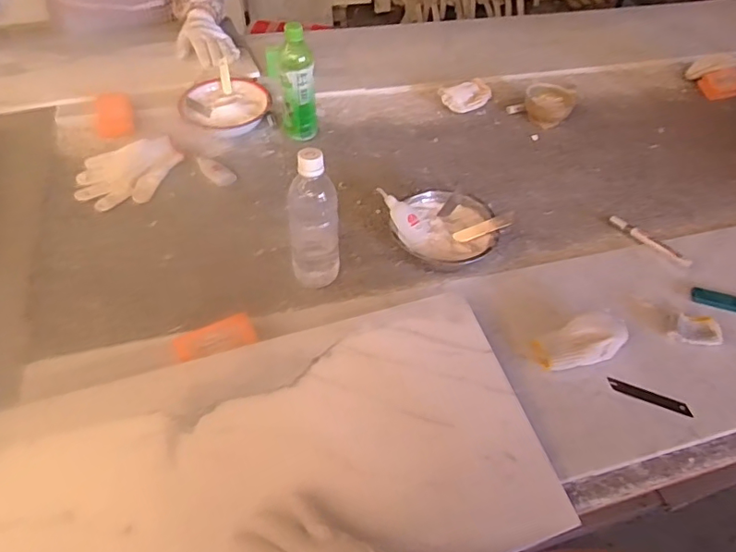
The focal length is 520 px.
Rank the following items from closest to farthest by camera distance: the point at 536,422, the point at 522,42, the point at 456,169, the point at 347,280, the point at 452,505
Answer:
the point at 452,505, the point at 536,422, the point at 347,280, the point at 456,169, the point at 522,42

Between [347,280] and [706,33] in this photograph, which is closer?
[347,280]

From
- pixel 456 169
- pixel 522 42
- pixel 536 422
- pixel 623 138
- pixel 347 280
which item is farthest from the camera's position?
pixel 522 42

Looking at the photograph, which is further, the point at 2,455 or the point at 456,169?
the point at 456,169

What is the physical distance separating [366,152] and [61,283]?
20.91 inches

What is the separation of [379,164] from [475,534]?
62.1 cm

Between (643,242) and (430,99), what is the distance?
51.4cm

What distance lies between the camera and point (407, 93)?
1.104 meters

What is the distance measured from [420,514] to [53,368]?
45.8cm

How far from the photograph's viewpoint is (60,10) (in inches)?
45.19

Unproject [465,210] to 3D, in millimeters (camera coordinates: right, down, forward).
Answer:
(156, -104, 823)

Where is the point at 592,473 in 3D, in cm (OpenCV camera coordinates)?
(25.4, 22.3, 58.6)

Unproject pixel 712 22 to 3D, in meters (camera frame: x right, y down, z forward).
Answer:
(0.869, -0.638, 1.295)

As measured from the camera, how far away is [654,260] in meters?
0.801

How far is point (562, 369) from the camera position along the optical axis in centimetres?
65.1

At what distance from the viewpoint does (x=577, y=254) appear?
0.823m

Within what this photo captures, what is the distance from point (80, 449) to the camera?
0.557 meters

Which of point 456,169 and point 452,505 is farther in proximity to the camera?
point 456,169

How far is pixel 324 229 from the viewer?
695mm

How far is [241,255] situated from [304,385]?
10.54 inches

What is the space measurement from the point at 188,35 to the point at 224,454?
0.928 metres

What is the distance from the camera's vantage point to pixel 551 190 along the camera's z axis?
937mm

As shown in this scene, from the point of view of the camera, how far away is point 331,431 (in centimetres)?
56.9
